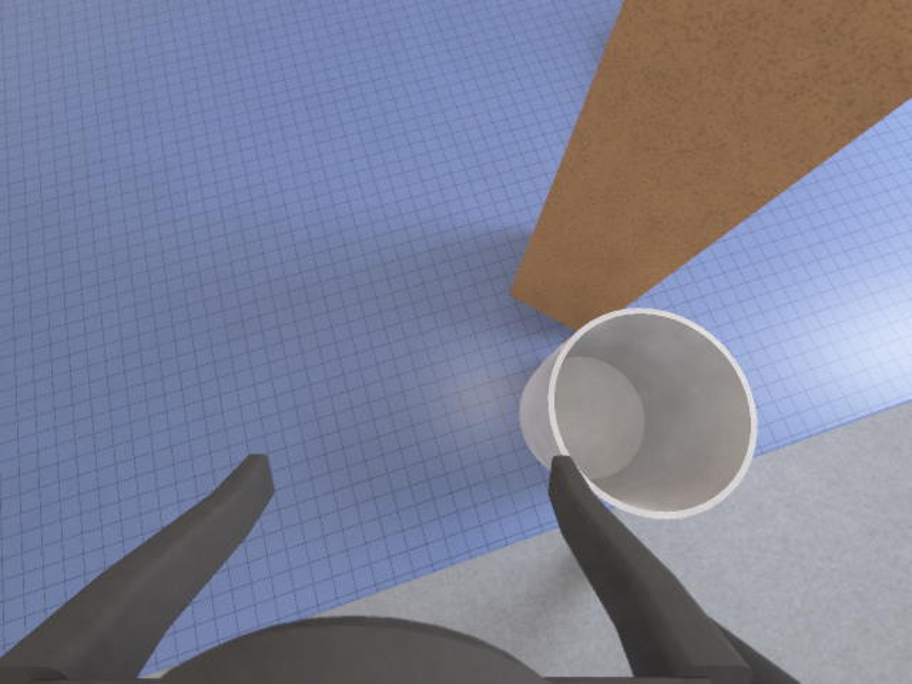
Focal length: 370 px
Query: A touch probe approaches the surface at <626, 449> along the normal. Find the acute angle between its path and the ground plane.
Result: approx. 89 deg
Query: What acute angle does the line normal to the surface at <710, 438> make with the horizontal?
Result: approx. 1 deg
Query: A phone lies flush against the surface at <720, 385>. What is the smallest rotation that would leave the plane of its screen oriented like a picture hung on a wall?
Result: approx. 0 deg
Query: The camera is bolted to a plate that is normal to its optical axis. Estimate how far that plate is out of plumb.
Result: approx. 76 deg
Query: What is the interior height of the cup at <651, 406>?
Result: approx. 8.6 centimeters
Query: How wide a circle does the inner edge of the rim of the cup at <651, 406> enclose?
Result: approx. 8.4 centimeters
